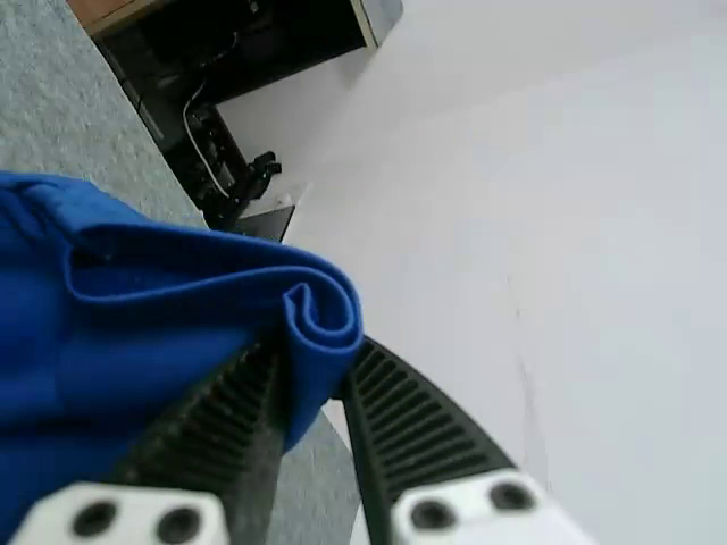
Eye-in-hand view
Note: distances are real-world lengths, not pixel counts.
Input: How much is the distance from point column 419, row 460 to point column 492, row 366?
Output: 666 mm
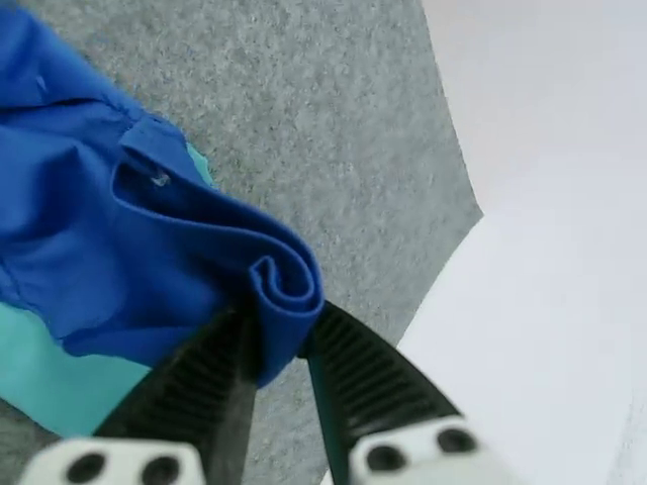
Input: How much is the distance from point column 259, row 21 to point column 238, row 178?
Output: 97 mm
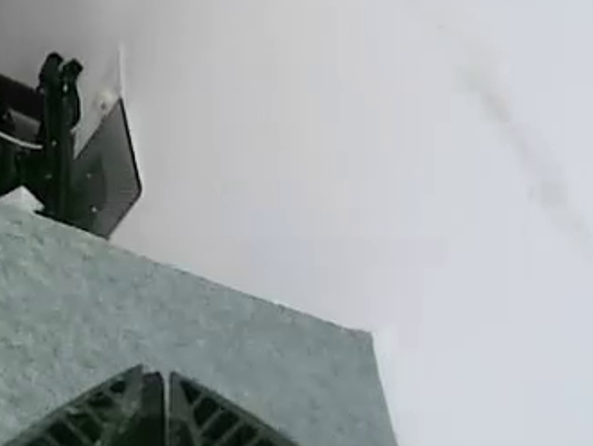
Input: How much is the distance from point column 396, row 200 to point column 514, row 186?
Output: 145 mm
